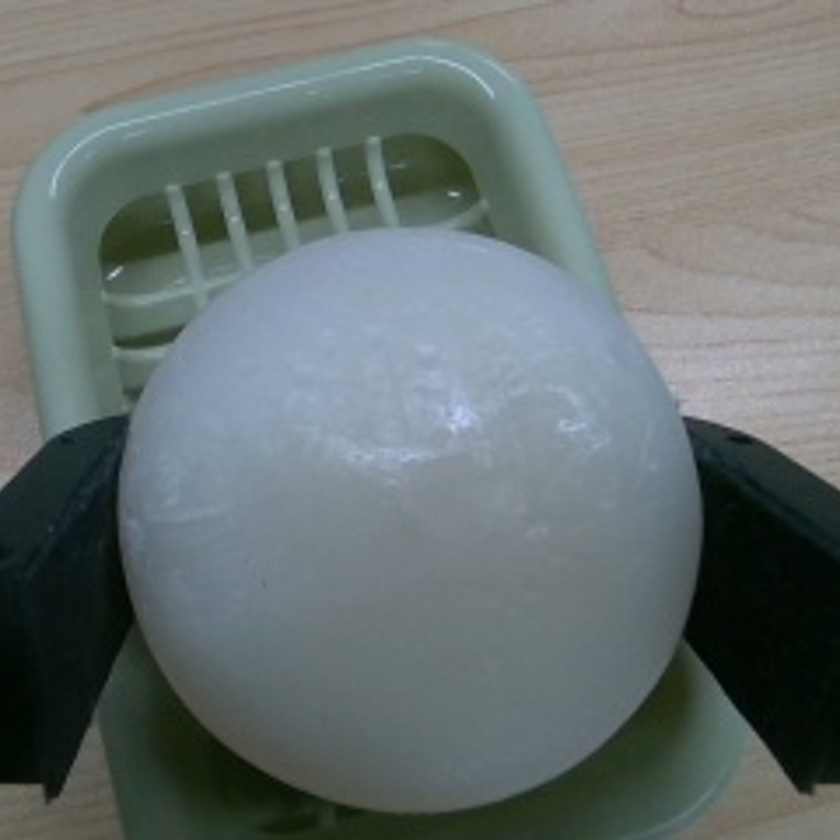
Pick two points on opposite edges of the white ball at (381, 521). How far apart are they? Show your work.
Physical size ≈ 5.9 cm
Edges: (124, 521), (698, 521)
Size in the image = 698 - 124 = 574 px
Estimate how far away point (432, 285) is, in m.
0.077
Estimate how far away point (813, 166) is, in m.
0.152
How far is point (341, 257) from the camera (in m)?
0.080
